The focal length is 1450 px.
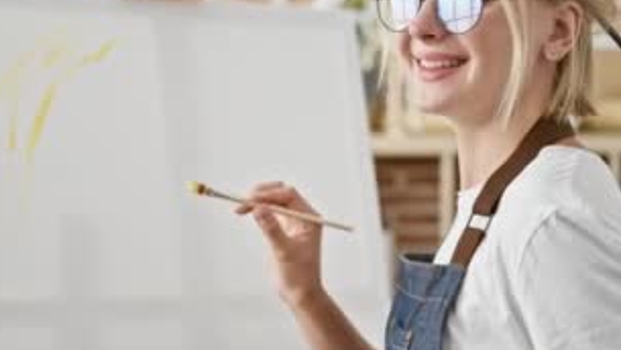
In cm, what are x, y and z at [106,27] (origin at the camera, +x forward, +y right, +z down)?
(199, -28, -20)

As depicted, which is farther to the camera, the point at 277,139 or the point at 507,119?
the point at 277,139

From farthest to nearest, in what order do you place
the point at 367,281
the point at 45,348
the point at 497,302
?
the point at 367,281 > the point at 45,348 > the point at 497,302

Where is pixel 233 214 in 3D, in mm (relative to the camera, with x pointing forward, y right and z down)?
(2044, -109, 56)

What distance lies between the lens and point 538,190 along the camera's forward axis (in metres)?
1.33

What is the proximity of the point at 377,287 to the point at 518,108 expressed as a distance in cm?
79

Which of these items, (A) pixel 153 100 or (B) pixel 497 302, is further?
(A) pixel 153 100

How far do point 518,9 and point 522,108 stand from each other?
0.11m

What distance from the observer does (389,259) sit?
13.8 ft

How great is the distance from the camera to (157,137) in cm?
201

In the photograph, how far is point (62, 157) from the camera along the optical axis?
6.29ft

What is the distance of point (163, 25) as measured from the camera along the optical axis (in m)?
2.04

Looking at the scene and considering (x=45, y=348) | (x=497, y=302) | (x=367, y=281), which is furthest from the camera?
(x=367, y=281)

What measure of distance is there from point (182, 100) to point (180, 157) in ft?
0.27

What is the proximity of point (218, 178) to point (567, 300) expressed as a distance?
0.90 meters

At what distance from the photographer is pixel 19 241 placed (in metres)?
1.85

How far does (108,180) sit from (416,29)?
0.64 meters

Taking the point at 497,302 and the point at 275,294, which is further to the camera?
the point at 275,294

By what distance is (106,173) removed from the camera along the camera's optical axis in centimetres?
195

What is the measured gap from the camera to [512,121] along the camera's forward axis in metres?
1.43

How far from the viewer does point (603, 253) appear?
125cm

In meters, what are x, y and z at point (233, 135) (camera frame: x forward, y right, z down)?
(2.09, -0.11, -0.06)

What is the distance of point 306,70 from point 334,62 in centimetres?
6
